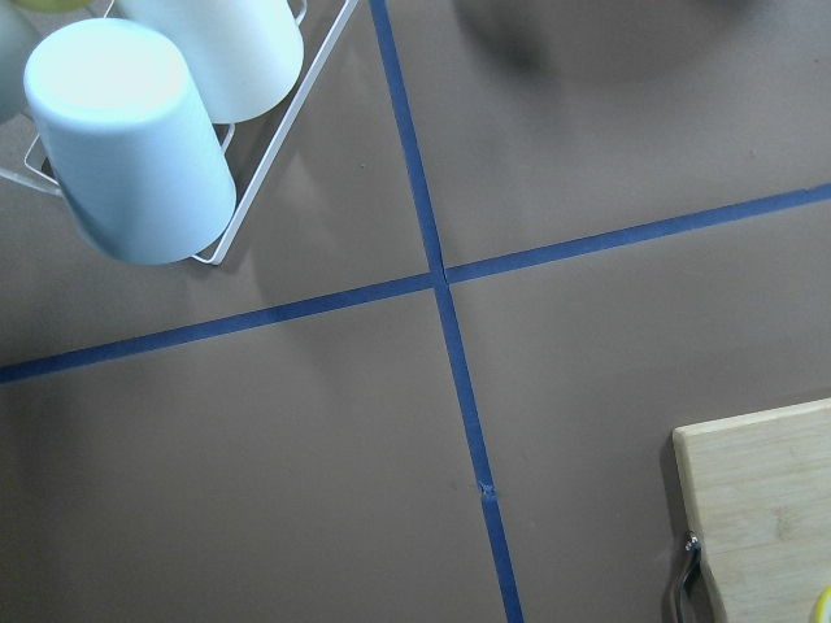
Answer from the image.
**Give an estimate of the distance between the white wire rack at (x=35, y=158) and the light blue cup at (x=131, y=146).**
18.8cm

